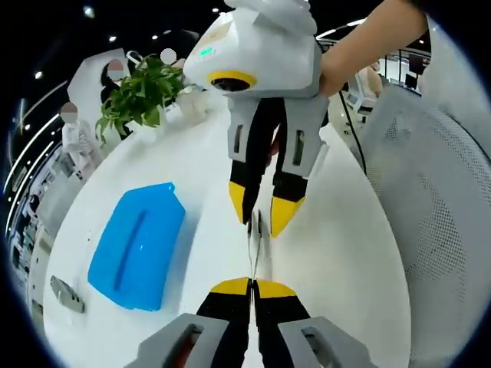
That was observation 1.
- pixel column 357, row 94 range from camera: 132.4 centimeters.
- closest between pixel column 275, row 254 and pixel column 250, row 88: Pixel column 250, row 88.
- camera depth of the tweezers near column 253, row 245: 17.5 centimeters.
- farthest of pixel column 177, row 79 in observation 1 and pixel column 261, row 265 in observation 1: Pixel column 177, row 79 in observation 1.
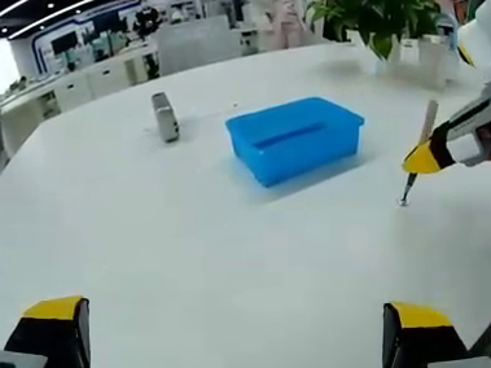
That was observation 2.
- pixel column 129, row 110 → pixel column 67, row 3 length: 556.7 centimeters.
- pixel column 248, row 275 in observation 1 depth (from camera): 15.3 centimeters.
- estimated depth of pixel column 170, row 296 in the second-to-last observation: 14.4 centimeters.
